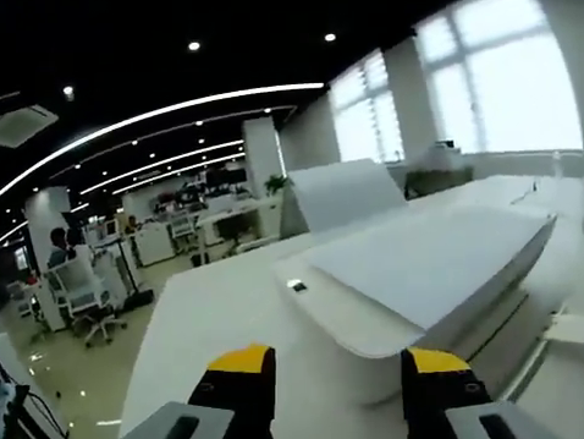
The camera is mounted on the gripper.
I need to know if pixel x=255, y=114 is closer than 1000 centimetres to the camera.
yep
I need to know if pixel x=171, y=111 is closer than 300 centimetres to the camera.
nope
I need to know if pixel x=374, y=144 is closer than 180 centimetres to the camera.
nope
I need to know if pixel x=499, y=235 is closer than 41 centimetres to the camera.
yep
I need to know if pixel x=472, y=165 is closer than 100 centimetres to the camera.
nope
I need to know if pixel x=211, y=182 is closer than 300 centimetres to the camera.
nope
